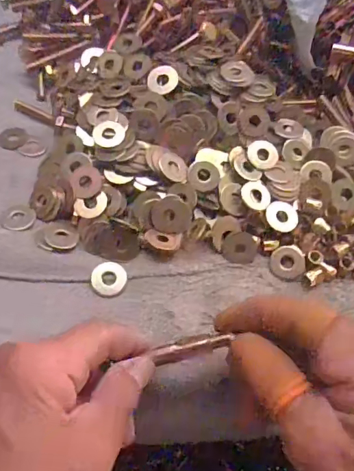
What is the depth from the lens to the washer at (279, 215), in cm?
28.9
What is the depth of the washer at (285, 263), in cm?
28.5
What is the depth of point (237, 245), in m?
0.284
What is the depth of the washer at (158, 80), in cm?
30.0
